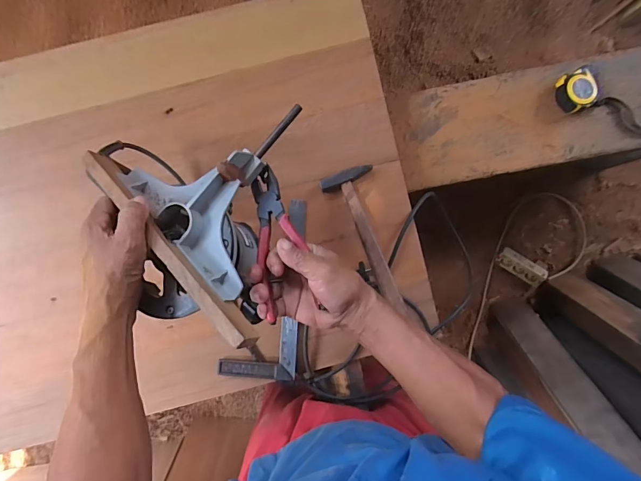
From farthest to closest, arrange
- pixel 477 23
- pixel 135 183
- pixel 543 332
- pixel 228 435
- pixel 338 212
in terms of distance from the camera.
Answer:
pixel 228 435 → pixel 543 332 → pixel 477 23 → pixel 338 212 → pixel 135 183

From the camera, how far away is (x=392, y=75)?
91.1 cm

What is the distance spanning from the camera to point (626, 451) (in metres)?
0.84

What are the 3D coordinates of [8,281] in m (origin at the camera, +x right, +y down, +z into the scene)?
(-0.518, 0.068, 0.665)

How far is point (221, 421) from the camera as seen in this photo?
1.35 m

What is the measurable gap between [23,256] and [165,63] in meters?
0.40

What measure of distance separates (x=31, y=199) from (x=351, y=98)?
1.826 ft

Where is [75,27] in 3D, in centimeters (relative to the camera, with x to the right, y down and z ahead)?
(-46.7, -40.8, 75.7)

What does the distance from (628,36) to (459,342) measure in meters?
1.02

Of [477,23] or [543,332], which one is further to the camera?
[543,332]

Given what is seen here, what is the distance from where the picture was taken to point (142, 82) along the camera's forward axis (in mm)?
669

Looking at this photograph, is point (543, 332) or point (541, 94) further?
point (543, 332)

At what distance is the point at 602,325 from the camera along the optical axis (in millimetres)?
1034

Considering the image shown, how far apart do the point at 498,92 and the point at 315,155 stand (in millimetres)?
351

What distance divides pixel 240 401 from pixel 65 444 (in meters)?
1.08

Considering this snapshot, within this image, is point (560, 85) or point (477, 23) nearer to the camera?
point (560, 85)

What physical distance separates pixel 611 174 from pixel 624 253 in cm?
27.1

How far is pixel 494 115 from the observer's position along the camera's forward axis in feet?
2.23

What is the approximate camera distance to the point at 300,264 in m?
0.44

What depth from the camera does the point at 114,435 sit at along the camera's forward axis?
0.37 meters

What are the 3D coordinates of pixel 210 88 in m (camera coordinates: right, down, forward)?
(-0.179, -0.248, 0.638)

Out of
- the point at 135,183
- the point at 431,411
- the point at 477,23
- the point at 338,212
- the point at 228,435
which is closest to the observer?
the point at 431,411

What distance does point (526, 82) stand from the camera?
67.9cm
